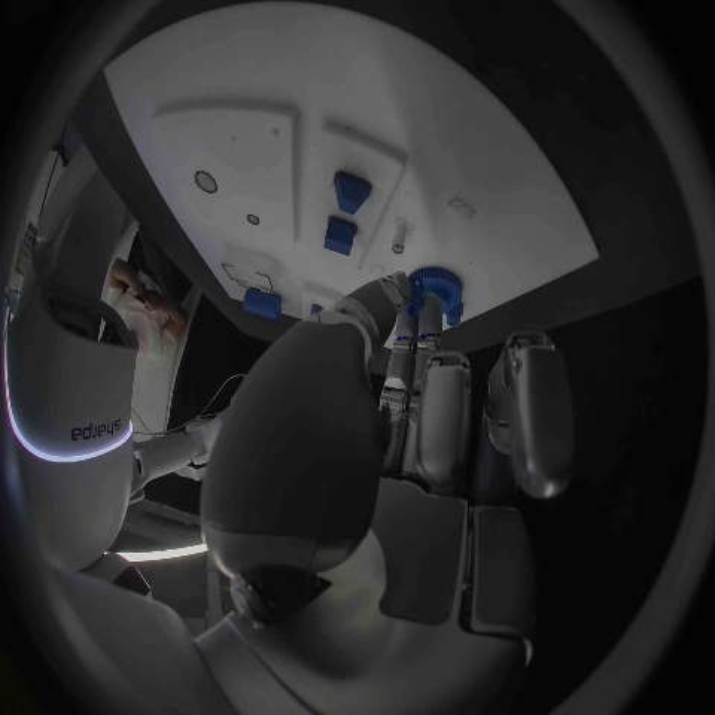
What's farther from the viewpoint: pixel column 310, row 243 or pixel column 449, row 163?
Pixel column 310, row 243
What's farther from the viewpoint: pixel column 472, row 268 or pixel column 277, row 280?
Pixel column 277, row 280
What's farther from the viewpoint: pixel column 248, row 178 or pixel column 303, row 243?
Pixel column 303, row 243
